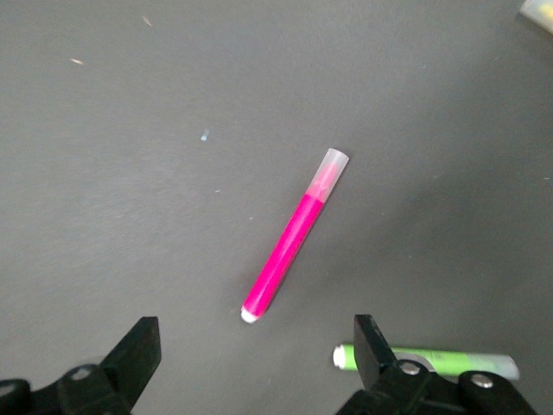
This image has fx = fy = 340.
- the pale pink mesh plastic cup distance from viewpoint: not in frame
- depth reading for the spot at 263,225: 24.1 cm
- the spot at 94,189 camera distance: 23.5 cm
